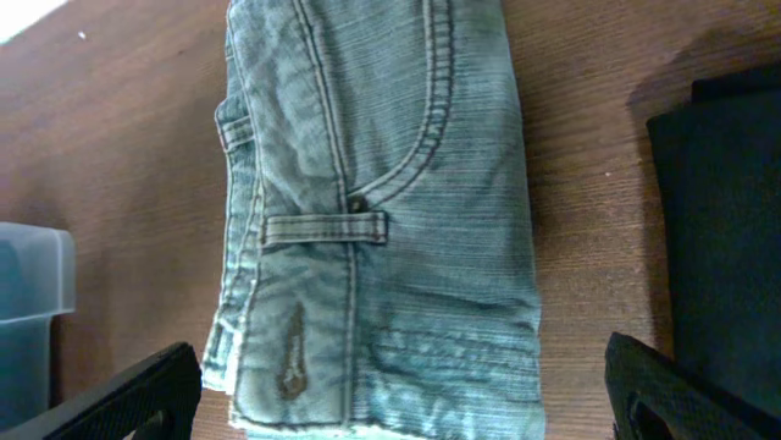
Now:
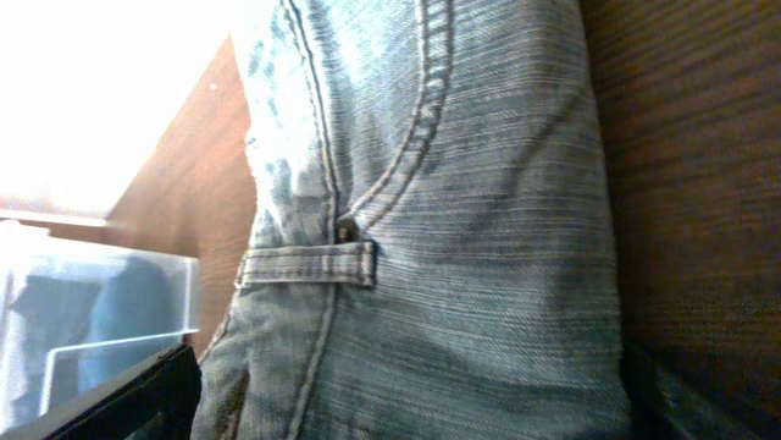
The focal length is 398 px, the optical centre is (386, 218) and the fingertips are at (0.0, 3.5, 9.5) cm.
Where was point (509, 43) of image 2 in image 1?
[488, 97]
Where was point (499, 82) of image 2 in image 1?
[482, 120]
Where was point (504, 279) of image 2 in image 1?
[482, 235]
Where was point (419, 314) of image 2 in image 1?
[424, 259]
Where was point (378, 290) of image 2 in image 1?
[390, 244]
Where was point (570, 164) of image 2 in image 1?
[518, 172]
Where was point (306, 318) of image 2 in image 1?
[337, 266]
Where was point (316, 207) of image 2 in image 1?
[328, 185]
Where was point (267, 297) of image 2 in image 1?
[298, 253]
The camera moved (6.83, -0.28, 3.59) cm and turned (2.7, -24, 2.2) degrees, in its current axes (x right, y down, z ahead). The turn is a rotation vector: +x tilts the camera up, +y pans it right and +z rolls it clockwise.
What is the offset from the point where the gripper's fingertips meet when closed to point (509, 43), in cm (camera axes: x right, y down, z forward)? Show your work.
In image 1: (488, 97)
Lens distortion: small
Without the rotation = (488, 97) rotated by (-2.7, 24, -2.2) degrees = (691, 84)
Disparity in x = 691 − 509 = 182 px
Pixels from centre = 691 − 386 = 305 px
Depth = (focal length × move right − pixels from centre × move ahead) ÷ disparity = (398 × 6.83 − 305 × 3.59) ÷ 182 = (2718.34 − 1094.95) ÷ 182 = 1623.39 ÷ 182 = 8.9 cm
Right of the camera = (x − centre x) × depth ÷ focal length = (509 − 386) × 8.9 ÷ 398 = 2.8 cm
Down from the camera = (y − centre y) × depth ÷ focal length = (43 − 218) × 8.9 ÷ 398 = -3.9 cm
Offset = (right, down, depth) − fingertips = (2.8, -3.9, 8.9) − (0.0, 3.5, 9.5) = (2.8, -7.4, -0.6) cm
Is that point where the fingertips would close? no
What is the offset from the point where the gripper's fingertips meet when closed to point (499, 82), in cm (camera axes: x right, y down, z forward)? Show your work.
In image 1: (482, 120)
Lens distortion: small
Without the rotation = (482, 120) rotated by (-2.7, 24, -2.2) degrees = (684, 113)
Disparity in x = 684 − 499 = 185 px
Pixels from centre = 684 − 386 = 298 px
Depth = (focal length × move right − pixels from centre × move ahead) ÷ disparity = (398 × 6.83 − 298 × 3.59) ÷ 185 = (2718.34 − 1069.82) ÷ 185 = 1648.52 ÷ 185 = 8.9 cm
Right of the camera = (x − centre x) × depth ÷ focal length = (499 − 386) × 8.9 ÷ 398 = 2.5 cm
Down from the camera = (y − centre y) × depth ÷ focal length = (82 − 218) × 8.9 ÷ 398 = -3.0 cm
Offset = (right, down, depth) − fingertips = (2.5, -3.0, 8.9) − (0.0, 3.5, 9.5) = (2.5, -6.5, -0.6) cm
Is that point where the fingertips would close? no
